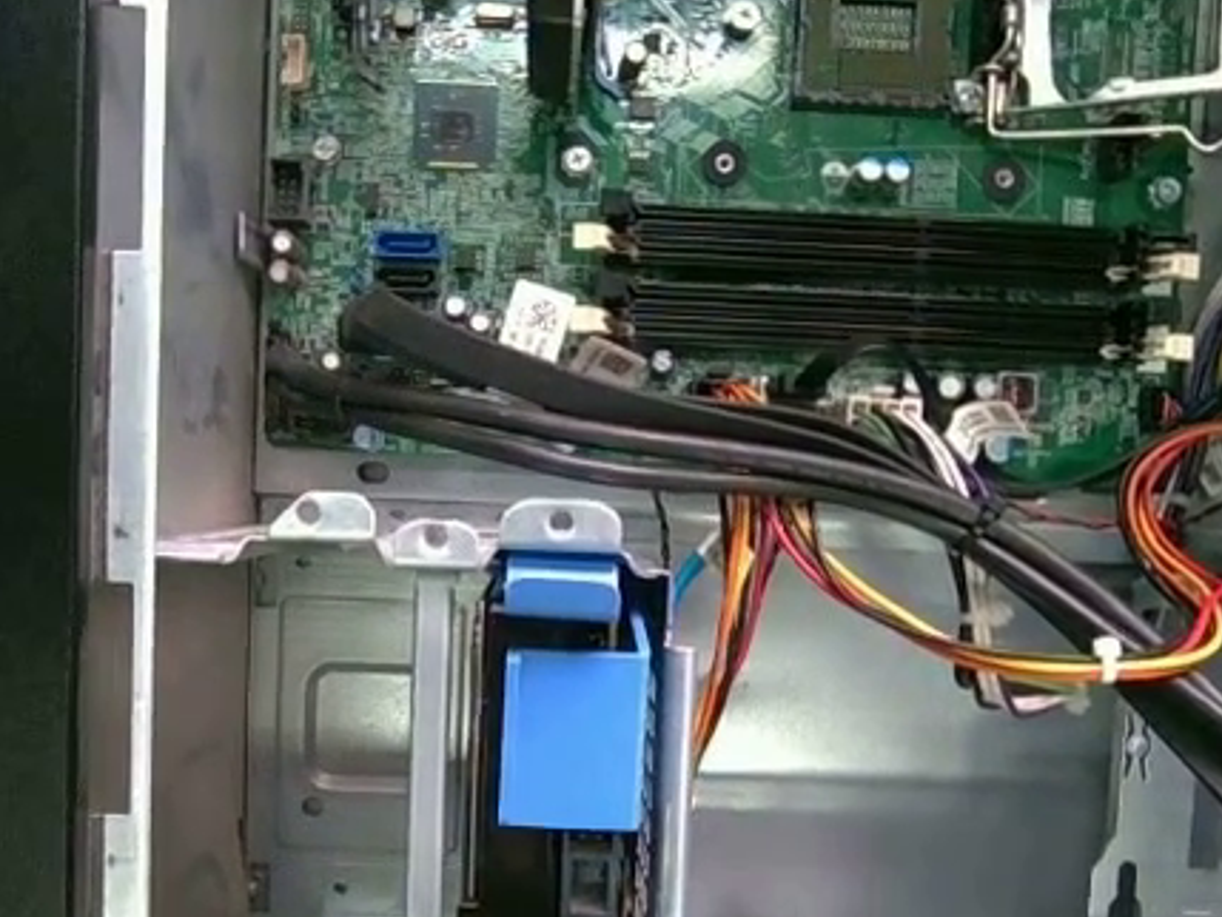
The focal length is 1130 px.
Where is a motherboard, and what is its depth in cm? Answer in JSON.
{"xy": [648, 126], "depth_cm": 29.7}
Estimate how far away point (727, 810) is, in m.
0.326
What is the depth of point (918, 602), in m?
0.323
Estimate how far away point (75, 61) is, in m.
0.141
